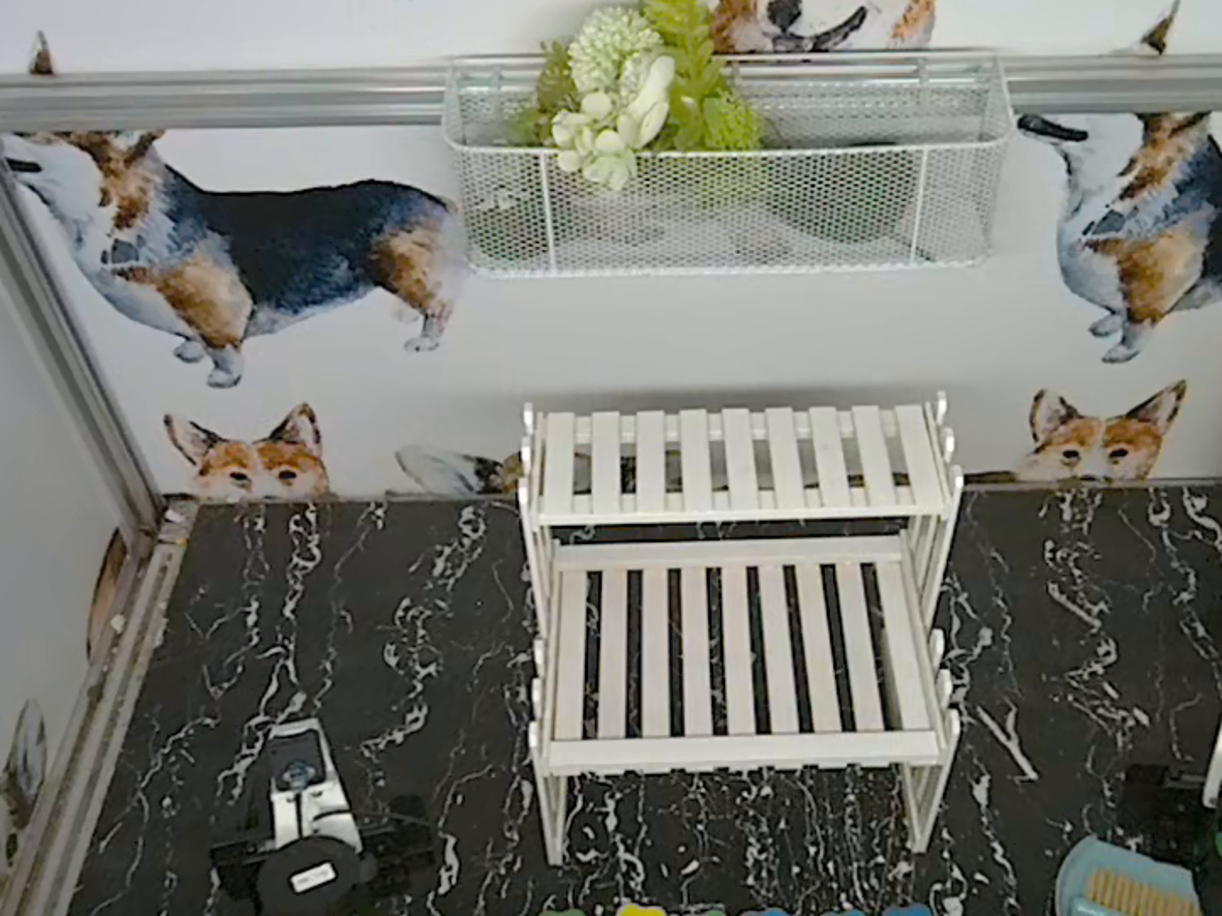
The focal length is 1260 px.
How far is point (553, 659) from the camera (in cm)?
94.3
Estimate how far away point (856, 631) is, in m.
0.973
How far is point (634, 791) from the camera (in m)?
1.033
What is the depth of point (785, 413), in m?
0.908
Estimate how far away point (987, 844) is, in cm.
100.1
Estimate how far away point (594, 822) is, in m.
1.011
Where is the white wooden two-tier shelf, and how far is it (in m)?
(754, 592), 0.997 m
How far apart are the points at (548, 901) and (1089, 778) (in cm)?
45.0
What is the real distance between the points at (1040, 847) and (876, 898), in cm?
14.0
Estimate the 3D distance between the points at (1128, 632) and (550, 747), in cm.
55.8
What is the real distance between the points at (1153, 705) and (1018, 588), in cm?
16.3
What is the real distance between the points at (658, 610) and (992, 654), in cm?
32.6
